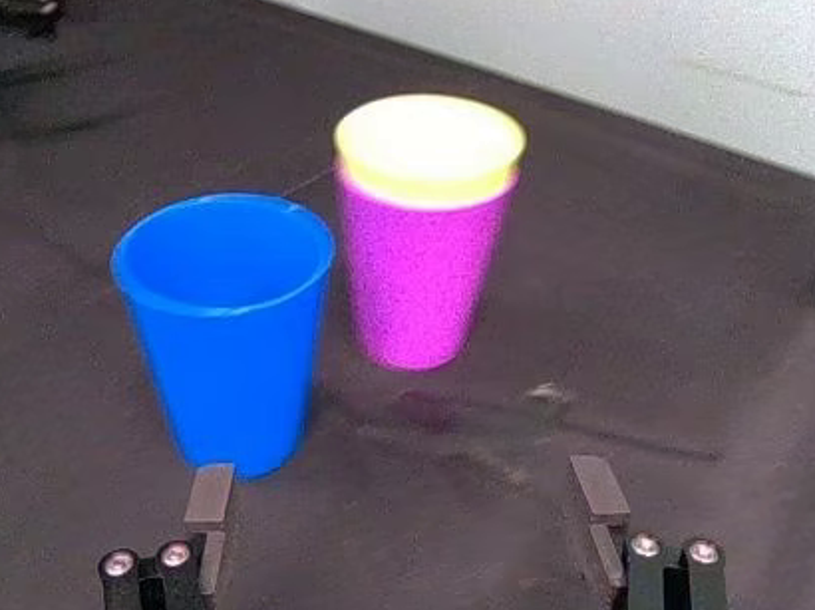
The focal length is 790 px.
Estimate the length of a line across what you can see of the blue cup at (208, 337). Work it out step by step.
Physical span ≈ 9.3 cm
Opposite edges: (187, 462), (234, 194)
Span in the image = sqrt((234 - 187)^2 + (462 - 194)^2) = 272 px
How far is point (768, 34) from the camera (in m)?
0.676
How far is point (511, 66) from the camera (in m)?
0.869
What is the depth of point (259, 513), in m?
0.260
